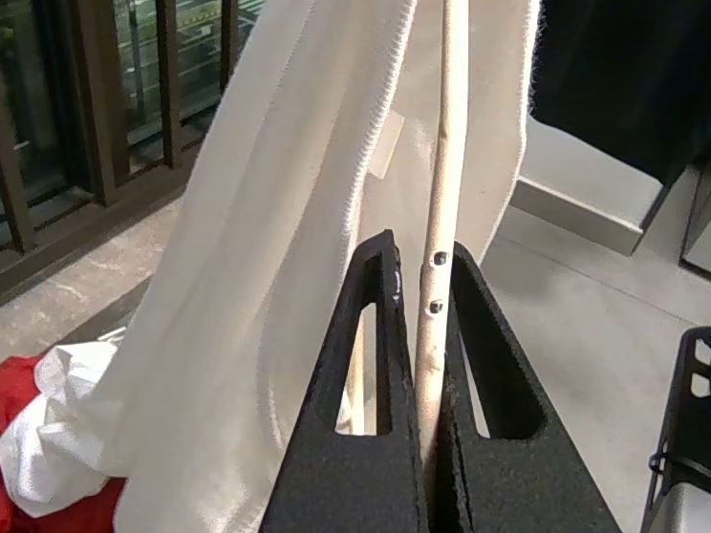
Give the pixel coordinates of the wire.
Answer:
[438, 212]

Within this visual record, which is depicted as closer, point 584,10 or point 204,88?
point 584,10

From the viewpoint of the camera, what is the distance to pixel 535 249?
1.48 meters

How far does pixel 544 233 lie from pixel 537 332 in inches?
13.90

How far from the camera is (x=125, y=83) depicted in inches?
32.17

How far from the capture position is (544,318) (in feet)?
4.28

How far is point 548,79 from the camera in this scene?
84.1cm

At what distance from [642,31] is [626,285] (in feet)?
2.71

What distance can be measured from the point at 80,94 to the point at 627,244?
1.26 meters

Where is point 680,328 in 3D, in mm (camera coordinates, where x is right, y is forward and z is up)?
(712, 1354, -135)

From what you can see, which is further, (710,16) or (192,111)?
(192,111)

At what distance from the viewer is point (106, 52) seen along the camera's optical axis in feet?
2.40

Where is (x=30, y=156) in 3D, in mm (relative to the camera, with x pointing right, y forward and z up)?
(-400, 760, 135)

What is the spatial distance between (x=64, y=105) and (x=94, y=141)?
0.06 meters

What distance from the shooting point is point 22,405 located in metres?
0.55

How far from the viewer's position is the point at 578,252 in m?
1.49

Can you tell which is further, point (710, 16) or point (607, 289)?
point (607, 289)

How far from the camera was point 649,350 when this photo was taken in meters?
1.28

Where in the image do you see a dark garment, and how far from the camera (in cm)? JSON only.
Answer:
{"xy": [650, 40], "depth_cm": 73.5}
